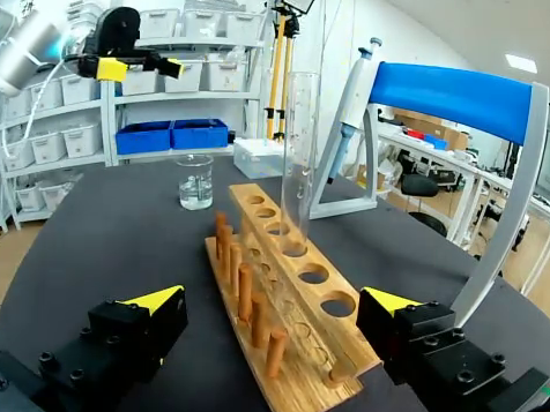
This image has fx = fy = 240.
Camera distance of the surface at <213, 309> (cm)? about 22.0 cm
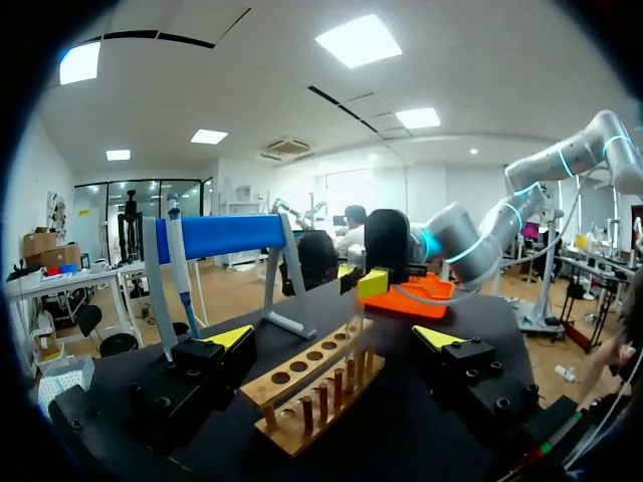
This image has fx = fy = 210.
Camera distance of the surface at <457, 134> (cm)? about 286.0 cm
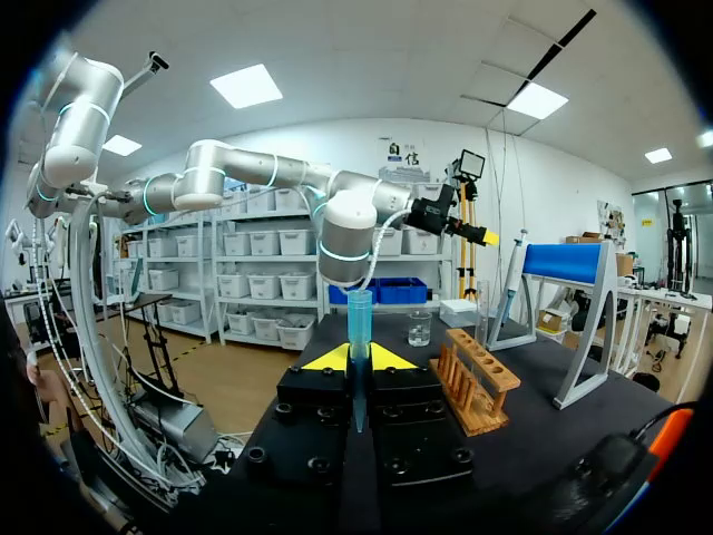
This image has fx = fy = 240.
Camera distance of the surface at <425, 213> (cm)? about 46.0 cm
